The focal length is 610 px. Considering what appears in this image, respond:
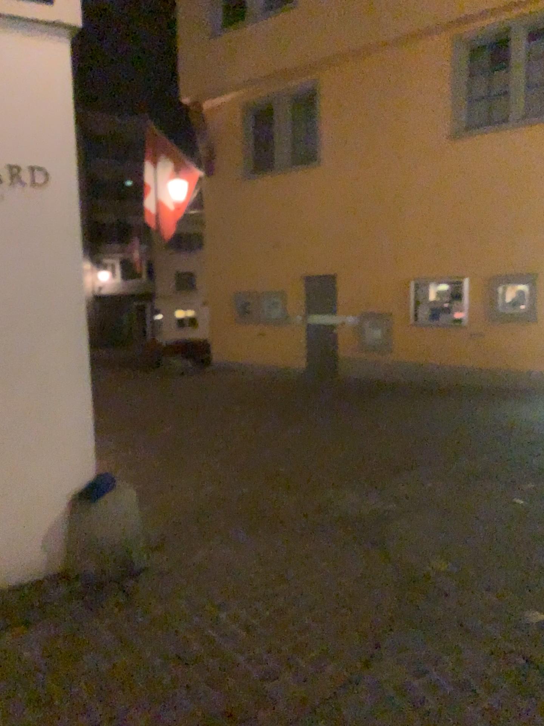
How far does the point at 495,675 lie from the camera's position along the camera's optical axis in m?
2.54

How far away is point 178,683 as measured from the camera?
2520 mm

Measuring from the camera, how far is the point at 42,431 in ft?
11.3

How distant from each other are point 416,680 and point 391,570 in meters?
1.03

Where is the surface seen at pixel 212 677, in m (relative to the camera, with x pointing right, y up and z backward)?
(-0.24, -1.35, -2.56)

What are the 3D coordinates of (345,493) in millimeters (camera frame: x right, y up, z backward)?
(576, -1064, -4688)

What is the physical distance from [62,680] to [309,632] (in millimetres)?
1109

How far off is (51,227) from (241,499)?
2369 millimetres

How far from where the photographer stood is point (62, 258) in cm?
341

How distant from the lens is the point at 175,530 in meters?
4.00

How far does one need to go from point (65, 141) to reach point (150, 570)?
7.98ft

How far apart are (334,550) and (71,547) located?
5.16ft

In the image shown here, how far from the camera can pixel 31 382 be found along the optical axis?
338 cm

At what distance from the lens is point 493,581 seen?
11.0 ft

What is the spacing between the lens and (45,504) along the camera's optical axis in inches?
137

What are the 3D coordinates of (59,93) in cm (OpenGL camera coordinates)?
(-115, 142, -330)

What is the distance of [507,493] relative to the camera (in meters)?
4.59
